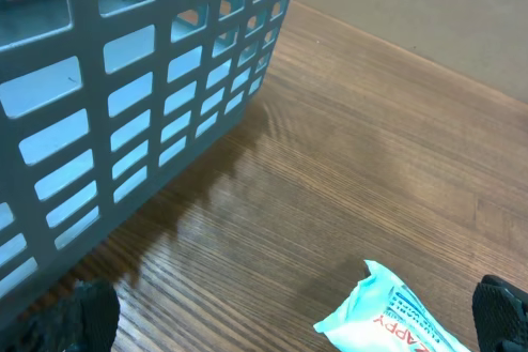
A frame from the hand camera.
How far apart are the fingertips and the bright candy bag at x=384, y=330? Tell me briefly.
12.1 centimeters.
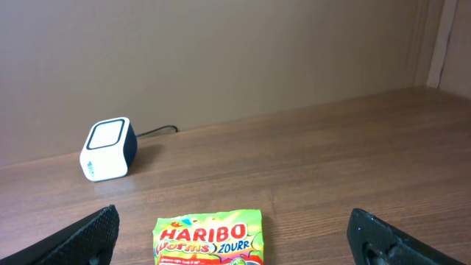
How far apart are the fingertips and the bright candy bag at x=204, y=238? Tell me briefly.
21.1 centimeters.
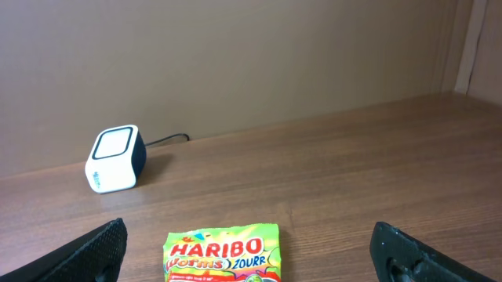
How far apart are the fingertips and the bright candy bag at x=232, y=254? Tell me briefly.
20.7 centimeters.
